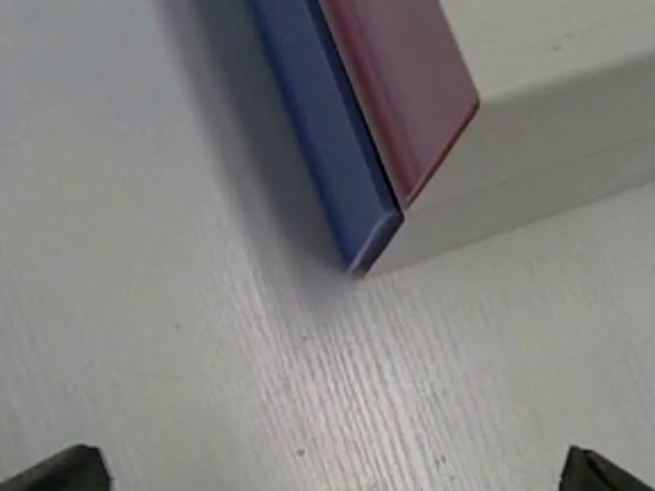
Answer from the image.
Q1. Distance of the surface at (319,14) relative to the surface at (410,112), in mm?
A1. approximately 60 millimeters

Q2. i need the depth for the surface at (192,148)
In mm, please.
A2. approximately 352 millimeters

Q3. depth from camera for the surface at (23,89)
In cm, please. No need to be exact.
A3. approximately 35 centimeters

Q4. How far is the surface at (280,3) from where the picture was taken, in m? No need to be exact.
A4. approximately 0.32 meters

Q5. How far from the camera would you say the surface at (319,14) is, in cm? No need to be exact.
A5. approximately 28 centimeters

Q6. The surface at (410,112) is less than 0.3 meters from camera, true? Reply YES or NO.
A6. YES

